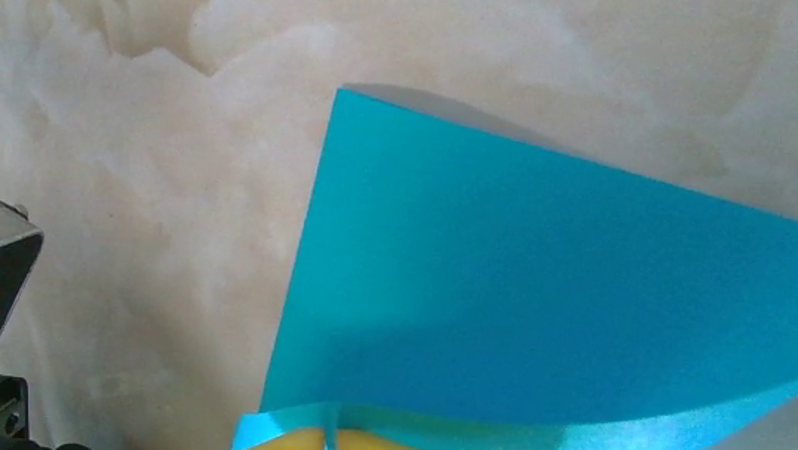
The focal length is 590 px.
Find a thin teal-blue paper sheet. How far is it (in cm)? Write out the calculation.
Location: (524, 291)
Opposite edges: (294, 268), (771, 407)
Apparent size = sqrt((771 - 294)^2 + (407 - 268)^2) = 497 px
True size ≈ 7.8 cm
Depth = focal length * true size / apparent size = 590 * 7.8 / 497 = 9.3 cm
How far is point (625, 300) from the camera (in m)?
0.083
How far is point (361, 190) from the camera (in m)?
0.106
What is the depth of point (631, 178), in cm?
8.1
